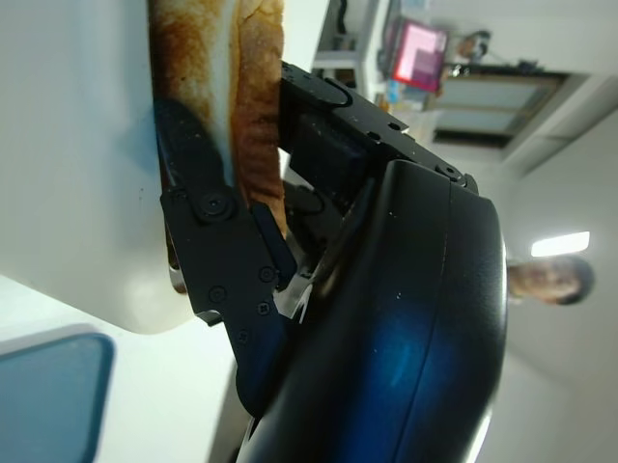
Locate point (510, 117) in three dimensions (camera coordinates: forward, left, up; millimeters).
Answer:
(3138, -2307, 1194)

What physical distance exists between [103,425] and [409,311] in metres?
0.382

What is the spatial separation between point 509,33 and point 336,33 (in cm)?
135.4

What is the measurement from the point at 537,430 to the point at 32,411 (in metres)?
3.633

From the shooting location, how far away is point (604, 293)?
2.387 m

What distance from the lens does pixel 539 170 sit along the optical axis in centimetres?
333.3

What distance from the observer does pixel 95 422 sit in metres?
0.282

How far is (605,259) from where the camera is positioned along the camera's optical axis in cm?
242.5

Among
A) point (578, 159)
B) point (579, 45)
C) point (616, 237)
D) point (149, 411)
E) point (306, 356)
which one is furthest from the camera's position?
point (578, 159)

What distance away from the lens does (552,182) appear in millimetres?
3096

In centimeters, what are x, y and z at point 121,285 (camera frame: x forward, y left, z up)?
(10.0, 6.1, -2.1)

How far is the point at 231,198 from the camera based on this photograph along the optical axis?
7.9 centimetres

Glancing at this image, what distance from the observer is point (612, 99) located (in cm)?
242.3

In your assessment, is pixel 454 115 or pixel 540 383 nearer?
pixel 540 383

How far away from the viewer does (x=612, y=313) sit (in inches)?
90.79

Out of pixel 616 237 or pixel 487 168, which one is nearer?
pixel 616 237

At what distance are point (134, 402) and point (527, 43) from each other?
3.112m

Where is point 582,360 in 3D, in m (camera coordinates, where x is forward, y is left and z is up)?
(2.423, -2.452, -1.157)

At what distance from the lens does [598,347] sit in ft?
7.708

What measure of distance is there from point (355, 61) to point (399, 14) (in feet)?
1.327

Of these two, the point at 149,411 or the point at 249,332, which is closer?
the point at 249,332

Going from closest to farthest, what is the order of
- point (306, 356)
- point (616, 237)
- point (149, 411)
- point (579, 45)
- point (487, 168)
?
point (306, 356), point (149, 411), point (579, 45), point (616, 237), point (487, 168)

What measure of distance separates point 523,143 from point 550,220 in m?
0.885
